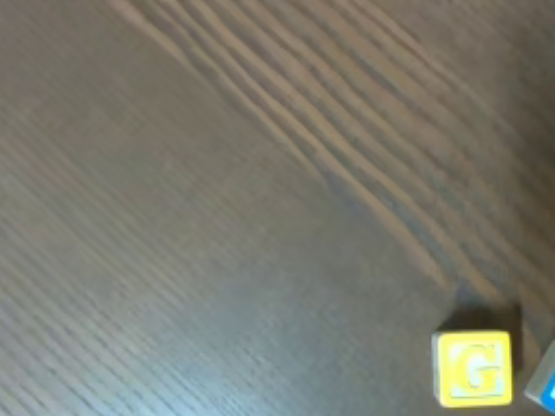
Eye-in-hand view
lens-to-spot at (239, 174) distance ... 0.331 m
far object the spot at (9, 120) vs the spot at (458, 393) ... The spot at (9, 120)
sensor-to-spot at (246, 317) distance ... 0.322 m
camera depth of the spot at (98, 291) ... 0.332 m
